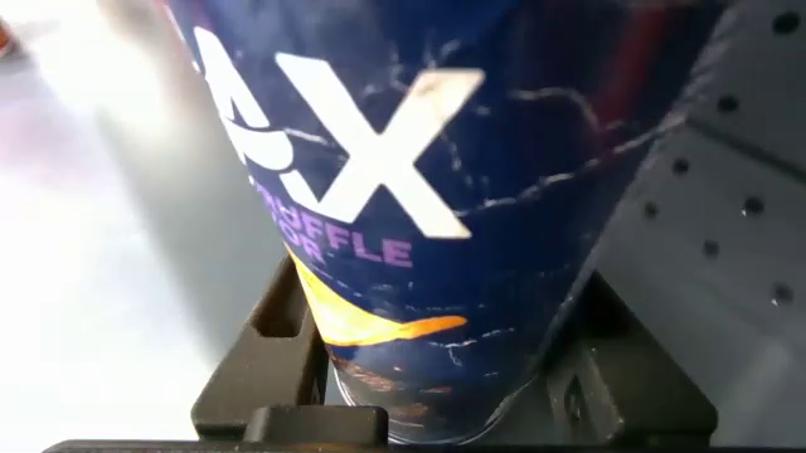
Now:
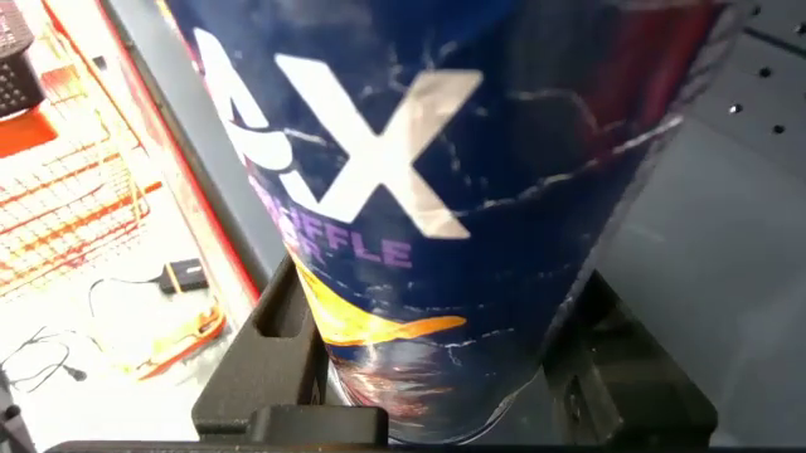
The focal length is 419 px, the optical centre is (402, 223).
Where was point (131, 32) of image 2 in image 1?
out of view
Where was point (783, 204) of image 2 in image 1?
[666, 315]
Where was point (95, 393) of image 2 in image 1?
out of view
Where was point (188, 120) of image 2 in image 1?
out of view
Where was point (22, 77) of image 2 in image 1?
out of view
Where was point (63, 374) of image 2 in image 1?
out of view
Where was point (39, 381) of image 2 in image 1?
out of view
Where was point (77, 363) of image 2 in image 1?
out of view
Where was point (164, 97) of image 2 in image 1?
out of view
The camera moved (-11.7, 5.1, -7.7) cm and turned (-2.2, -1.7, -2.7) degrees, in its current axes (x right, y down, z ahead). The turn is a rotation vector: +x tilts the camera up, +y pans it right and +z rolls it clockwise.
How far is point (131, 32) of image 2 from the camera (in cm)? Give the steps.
In image 1: out of view, so can't triangulate
Depth by eye ≈ 38.6 cm
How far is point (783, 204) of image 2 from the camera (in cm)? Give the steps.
In image 1: (666, 315)
Lens distortion: small
With the camera's turn undone = (666, 315) rotated by (2.2, 1.7, 2.7) degrees = (677, 313)
Shift in y = 313 - 204 = 109 px
Pixels from centre = 313 - 223 = 90 px
Depth = (focal length * move down - pixels from centre * move ahead) / shift = (419 * 5.1 - 90 * (-7.7)) / 109 = (2136.9 - (-693)) / 109 = 2829.9 / 109 = 26.0 cm
